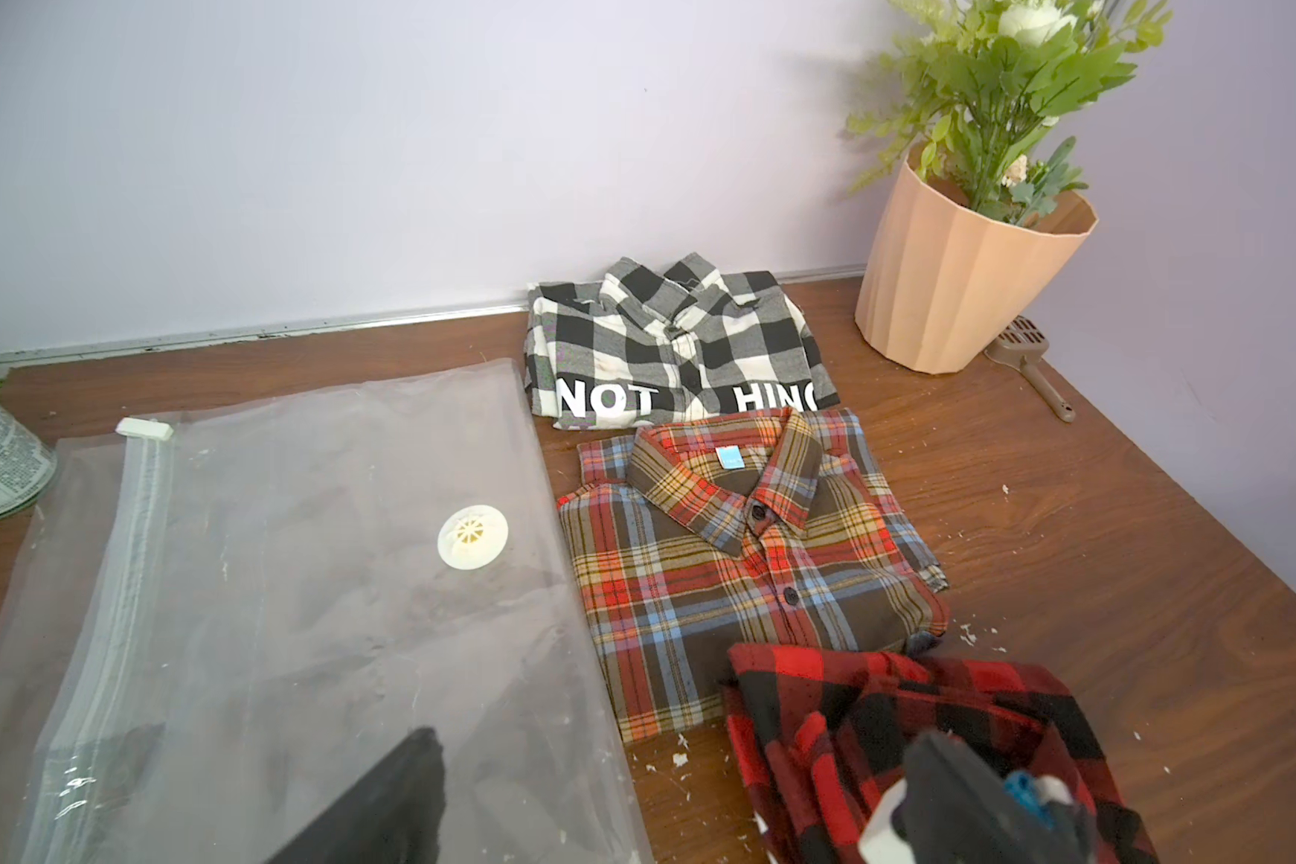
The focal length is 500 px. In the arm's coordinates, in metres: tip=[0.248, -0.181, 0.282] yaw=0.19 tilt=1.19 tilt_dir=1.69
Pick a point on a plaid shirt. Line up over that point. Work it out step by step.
Plaid shirt: pixel (721, 552)
Spot straight below the gripper: (594, 855)
Offset right in the image ≈ 0.080 m
Offset up in the image ≈ 0.173 m
Image right, in the arm's axes = (cos(yaw), sin(yaw)) = (cos(0.19), sin(0.19)) = (0.982, 0.189)
Image up, in the arm's axes = (-sin(yaw), cos(yaw)) = (-0.189, 0.982)
Move = offset right × image right + offset up × image up = 0.080 × (0.982, 0.189) + 0.173 × (-0.189, 0.982) = (0.046, 0.185) m
Target = tip + move = (0.248, -0.181) + (0.046, 0.185) = (0.294, 0.004) m
Length of the move = √(0.046² + 0.185²) = 0.191 m
Lined up already (within 0.02 m)? 0.191 ≥ 0.02, so no
